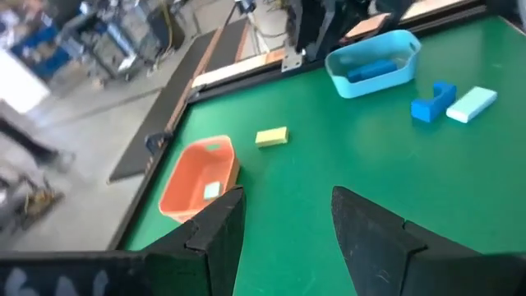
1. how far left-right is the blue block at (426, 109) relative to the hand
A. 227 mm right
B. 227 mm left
A
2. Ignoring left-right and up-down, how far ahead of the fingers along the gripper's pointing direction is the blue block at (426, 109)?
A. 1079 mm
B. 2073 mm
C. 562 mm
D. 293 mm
D
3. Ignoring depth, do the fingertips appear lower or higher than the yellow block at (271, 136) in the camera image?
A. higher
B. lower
B
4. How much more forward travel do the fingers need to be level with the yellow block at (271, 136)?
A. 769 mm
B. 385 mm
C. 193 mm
B
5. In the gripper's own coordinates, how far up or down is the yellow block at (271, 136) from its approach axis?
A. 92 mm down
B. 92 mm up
A
